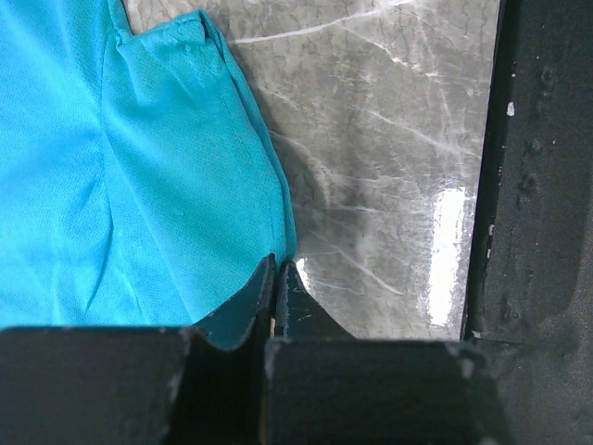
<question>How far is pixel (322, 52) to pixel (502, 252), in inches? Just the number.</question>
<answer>4.8</answer>
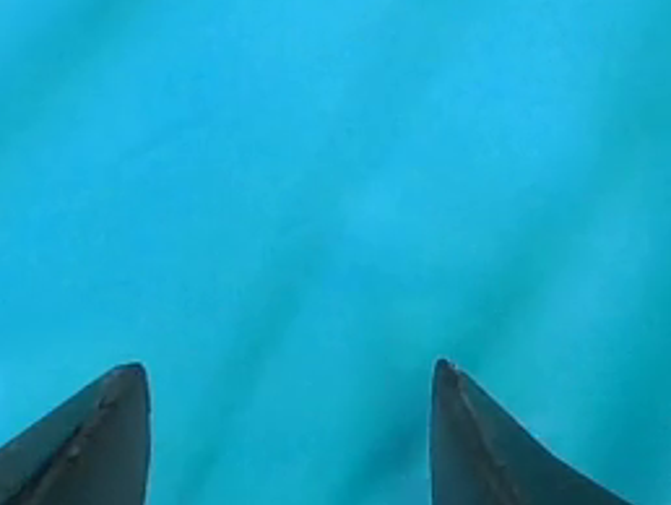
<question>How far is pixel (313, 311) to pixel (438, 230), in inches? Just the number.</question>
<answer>1.5</answer>
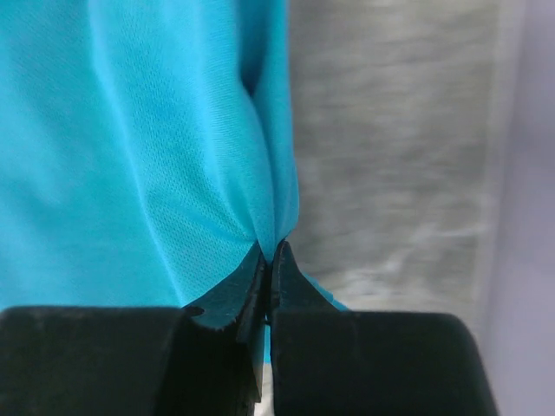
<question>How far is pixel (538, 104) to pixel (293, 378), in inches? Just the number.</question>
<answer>9.1</answer>
